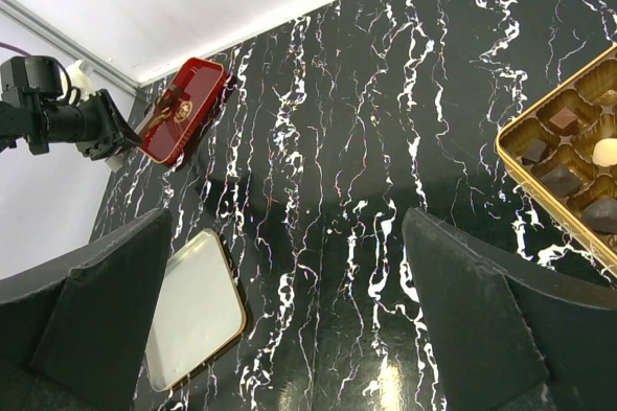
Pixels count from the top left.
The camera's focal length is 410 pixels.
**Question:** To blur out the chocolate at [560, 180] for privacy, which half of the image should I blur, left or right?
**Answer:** right

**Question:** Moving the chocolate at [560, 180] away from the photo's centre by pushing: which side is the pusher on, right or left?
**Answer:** left

